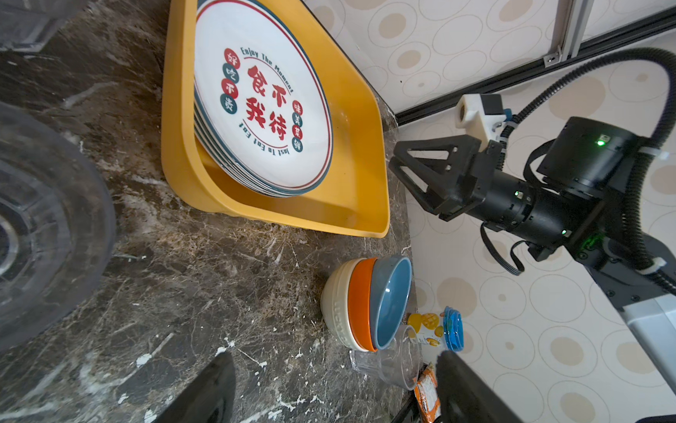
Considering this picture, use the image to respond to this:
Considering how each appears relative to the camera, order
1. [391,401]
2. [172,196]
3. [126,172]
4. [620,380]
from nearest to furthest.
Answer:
[126,172], [172,196], [391,401], [620,380]

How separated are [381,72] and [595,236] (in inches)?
23.36

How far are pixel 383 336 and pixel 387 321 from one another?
0.086 ft

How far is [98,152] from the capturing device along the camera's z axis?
187 millimetres

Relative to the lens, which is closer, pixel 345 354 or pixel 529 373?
pixel 345 354

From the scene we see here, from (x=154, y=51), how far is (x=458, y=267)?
78.4 centimetres

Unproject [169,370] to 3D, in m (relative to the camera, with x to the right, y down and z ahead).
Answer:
(-0.133, 0.118, 0.202)

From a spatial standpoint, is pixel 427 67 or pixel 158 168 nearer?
pixel 158 168

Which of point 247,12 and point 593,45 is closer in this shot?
point 247,12

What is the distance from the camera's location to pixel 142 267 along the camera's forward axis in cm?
19.8

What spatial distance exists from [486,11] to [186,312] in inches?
28.60

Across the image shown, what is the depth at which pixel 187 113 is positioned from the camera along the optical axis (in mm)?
172

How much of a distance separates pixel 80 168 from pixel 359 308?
270 mm

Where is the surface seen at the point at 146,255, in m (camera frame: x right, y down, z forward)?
(-0.150, 0.032, 0.201)

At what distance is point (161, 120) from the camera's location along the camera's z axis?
0.741 feet

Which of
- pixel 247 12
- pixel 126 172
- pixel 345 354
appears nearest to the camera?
pixel 126 172

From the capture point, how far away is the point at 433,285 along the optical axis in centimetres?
77.9

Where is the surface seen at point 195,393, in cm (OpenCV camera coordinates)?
(-3.9, 4.7, 7.0)

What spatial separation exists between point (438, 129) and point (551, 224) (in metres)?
0.61

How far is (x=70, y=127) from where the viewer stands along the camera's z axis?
17.7 cm

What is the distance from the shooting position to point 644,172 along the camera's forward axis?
233 millimetres

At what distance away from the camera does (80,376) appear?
0.16 m

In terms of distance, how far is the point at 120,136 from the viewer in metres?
0.20
